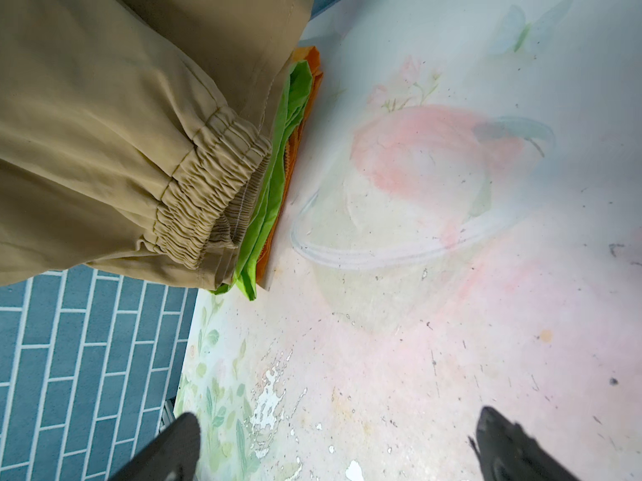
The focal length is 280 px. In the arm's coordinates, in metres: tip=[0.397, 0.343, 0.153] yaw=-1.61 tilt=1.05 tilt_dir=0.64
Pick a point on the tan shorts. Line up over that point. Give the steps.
Tan shorts: pixel (54, 152)
Spot straight below the gripper: (483, 382)
Offset right in the picture ≈ -0.168 m
Offset up in the picture ≈ 0.140 m
Picture right, in the arm's axes = (cos(yaw), sin(yaw)) = (cos(-1.61), sin(-1.61)) = (-0.039, -0.999)
Picture up, in the arm's axes = (-sin(yaw), cos(yaw)) = (0.999, -0.039)
Move = offset right × picture right + offset up × picture up = -0.168 × (-0.039, -0.999) + 0.140 × (0.999, -0.039) = (0.146, 0.162) m
Goal = tip + move = (0.397, 0.343) + (0.146, 0.162) = (0.543, 0.505) m
Length of the move = √(0.146² + 0.162²) = 0.218 m
Lined up already (within 0.02 m)? 0.218 ≥ 0.02, so no
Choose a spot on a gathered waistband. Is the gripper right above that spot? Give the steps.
Gathered waistband: pixel (211, 186)
Spot straight below the gripper: (483, 382)
Offset right in the picture ≈ -0.115 m
Offset up in the picture ≈ 0.126 m
Picture right, in the arm's axes = (cos(yaw), sin(yaw)) = (cos(-1.61), sin(-1.61)) = (-0.039, -0.999)
Picture up, in the arm's axes = (-sin(yaw), cos(yaw)) = (0.999, -0.039)
Move = offset right × picture right + offset up × picture up = -0.115 × (-0.039, -0.999) + 0.126 × (0.999, -0.039) = (0.130, 0.110) m
Goal = tip + move = (0.397, 0.343) + (0.130, 0.110) = (0.527, 0.453) m
Length of the move = √(0.130² + 0.110²) = 0.170 m
Lined up (within 0.02 m)? 0.170 ≥ 0.02, so no
